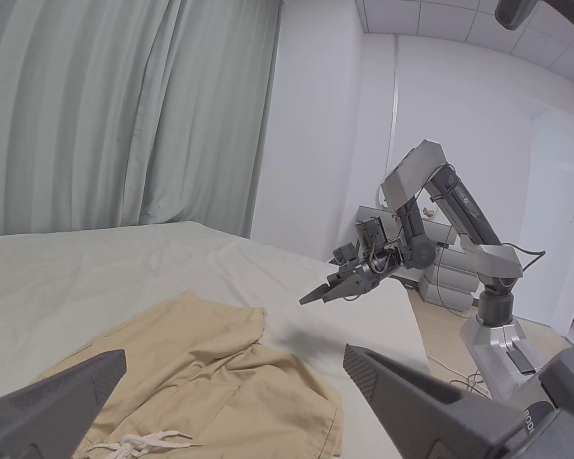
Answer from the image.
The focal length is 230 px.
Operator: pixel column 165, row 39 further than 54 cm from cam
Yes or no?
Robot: Yes.
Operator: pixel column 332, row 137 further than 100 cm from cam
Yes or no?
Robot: Yes.
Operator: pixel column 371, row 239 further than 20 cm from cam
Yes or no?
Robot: Yes.
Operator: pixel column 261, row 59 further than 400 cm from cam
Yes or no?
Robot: No.
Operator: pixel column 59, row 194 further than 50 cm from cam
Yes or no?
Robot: Yes.
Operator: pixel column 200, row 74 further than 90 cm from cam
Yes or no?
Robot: Yes.
